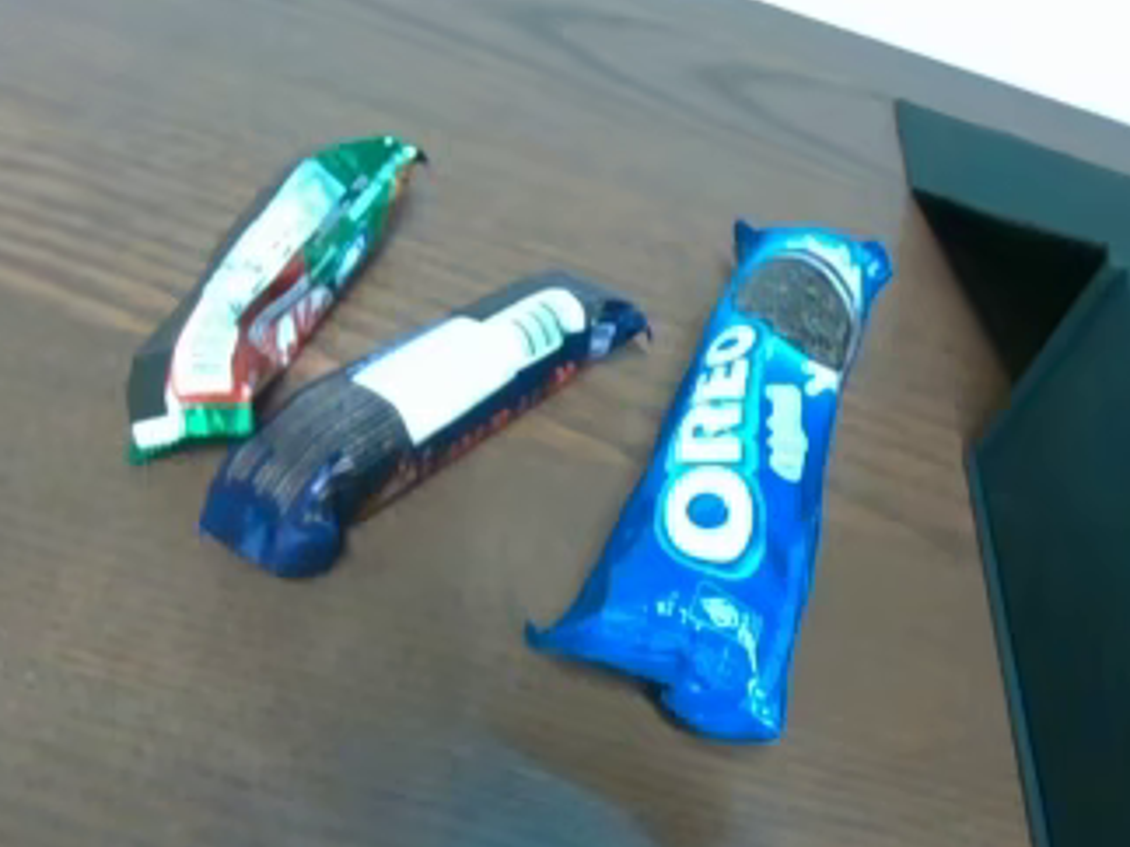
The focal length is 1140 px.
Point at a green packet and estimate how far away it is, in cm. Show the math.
Position in the image: (302, 239)
Opposite edges: (215, 265), (314, 331)
Apparent size = √((314 − 215)² + (331 − 265)²) = 119 px
Physical size ≈ 3.2 cm
Distance = focal length × physical size ÷ apparent size = 1140 × 3.2 ÷ 119 = 30.7 cm
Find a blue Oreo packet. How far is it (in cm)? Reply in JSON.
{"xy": [683, 617], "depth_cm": 24.9}
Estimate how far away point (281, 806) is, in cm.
23.0
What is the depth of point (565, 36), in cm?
47.9
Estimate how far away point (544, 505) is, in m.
0.302
